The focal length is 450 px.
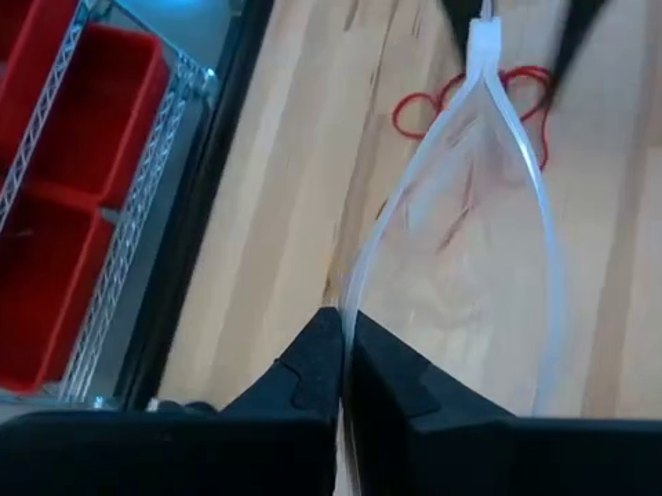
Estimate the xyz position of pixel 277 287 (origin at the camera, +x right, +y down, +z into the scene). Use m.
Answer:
(-0.042, 0.030, 0.342)

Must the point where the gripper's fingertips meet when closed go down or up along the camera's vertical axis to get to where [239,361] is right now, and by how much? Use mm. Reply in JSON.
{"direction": "down", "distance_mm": 68}

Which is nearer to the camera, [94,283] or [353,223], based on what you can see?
[353,223]

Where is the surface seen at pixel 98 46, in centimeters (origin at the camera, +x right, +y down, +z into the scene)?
(-76.3, -66.3, 140.8)

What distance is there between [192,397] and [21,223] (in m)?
1.351

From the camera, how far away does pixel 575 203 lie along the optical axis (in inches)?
9.94

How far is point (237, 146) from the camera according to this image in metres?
0.415

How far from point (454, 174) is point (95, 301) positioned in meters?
1.418

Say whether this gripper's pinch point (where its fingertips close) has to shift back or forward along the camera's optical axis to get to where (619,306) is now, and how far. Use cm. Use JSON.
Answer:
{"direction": "forward", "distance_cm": 11.8}

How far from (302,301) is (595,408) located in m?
0.185

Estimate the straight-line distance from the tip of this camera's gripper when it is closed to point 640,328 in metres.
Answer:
0.183

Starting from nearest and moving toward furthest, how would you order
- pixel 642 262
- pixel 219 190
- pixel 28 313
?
pixel 642 262 < pixel 219 190 < pixel 28 313

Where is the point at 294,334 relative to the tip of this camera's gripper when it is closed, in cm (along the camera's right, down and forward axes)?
(-2.9, 4.2, 21.1)

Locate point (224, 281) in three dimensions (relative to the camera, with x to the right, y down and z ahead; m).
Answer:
(-0.091, 0.029, 0.372)

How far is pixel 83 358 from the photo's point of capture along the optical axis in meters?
1.362

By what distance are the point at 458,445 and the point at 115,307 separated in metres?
1.584

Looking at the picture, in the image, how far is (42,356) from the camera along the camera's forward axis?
1.305 metres

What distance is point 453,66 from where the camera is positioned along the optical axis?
0.320 meters

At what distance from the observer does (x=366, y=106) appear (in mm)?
349

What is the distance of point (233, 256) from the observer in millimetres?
375

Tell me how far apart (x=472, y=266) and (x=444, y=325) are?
0.127 feet

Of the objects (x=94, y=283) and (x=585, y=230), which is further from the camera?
(x=94, y=283)

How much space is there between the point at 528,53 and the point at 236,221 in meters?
0.250

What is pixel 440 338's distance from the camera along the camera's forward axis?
0.267 meters

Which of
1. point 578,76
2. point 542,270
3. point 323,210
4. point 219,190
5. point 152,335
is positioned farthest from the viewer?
point 219,190

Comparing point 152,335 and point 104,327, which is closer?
point 152,335

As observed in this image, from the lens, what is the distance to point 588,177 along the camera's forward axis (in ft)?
0.831
